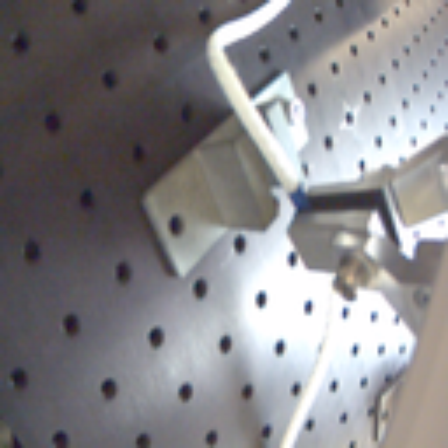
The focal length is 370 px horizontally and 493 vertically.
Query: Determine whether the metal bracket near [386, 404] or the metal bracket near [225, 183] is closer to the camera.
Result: the metal bracket near [225, 183]
